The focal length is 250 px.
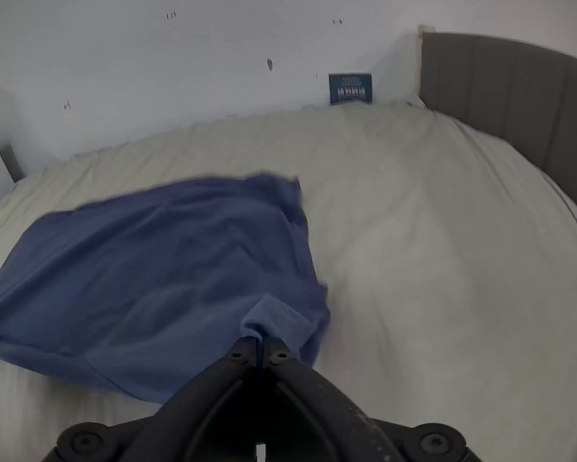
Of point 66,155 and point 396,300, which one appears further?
point 66,155

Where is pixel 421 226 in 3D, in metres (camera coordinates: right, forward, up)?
(0.176, 0.301, 0.006)

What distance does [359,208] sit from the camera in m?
0.339

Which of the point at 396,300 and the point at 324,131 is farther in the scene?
the point at 324,131

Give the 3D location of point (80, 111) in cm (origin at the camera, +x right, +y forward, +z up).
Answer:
(-95.8, 79.5, 56.8)

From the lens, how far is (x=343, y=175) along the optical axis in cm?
41.1

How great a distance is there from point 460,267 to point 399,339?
12.2 cm

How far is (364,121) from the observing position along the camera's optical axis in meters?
0.648

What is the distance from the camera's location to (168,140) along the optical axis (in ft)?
2.348

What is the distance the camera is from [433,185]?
363 mm

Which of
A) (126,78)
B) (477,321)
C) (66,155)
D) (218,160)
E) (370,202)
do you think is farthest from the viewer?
(66,155)

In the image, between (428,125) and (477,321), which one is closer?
(477,321)

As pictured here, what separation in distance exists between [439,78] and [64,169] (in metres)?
1.439

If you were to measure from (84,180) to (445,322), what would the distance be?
87.9cm

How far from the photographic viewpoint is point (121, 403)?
163mm

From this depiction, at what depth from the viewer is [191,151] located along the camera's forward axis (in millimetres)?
588

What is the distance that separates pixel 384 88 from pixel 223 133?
2.264 feet

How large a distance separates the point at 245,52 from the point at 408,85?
26.61 inches

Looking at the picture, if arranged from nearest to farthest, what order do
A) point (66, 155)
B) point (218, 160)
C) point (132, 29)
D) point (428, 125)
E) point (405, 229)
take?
point (405, 229)
point (218, 160)
point (428, 125)
point (132, 29)
point (66, 155)

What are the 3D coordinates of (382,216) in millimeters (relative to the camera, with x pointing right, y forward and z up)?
(127, 321, 19)

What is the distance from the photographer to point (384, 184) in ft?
1.239

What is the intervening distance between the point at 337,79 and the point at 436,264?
0.868 metres

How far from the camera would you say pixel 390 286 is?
246 mm
